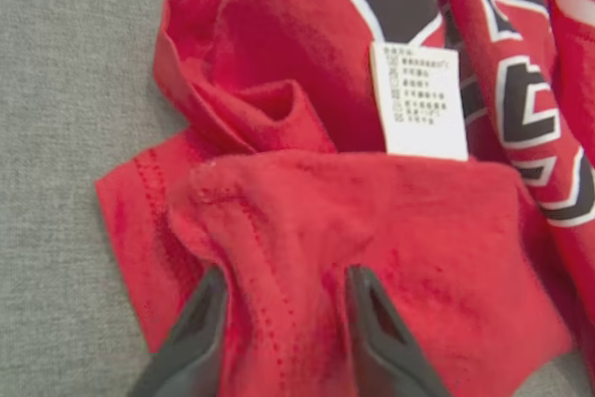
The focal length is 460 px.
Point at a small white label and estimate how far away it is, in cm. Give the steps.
Pixel: (415, 71)
Endpoints: (412, 46), (424, 156)
Apparent size = sqrt((424 - 412)^2 + (156 - 46)^2) = 111 px
True size: about 3.0 cm
Depth = focal length * true size / apparent size = 460 * 3.0 / 111 = 12.4 cm
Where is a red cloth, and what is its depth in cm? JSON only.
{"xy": [269, 196], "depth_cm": 10.5}
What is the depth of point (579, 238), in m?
0.13
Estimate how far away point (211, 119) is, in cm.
12.4
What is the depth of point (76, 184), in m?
0.12
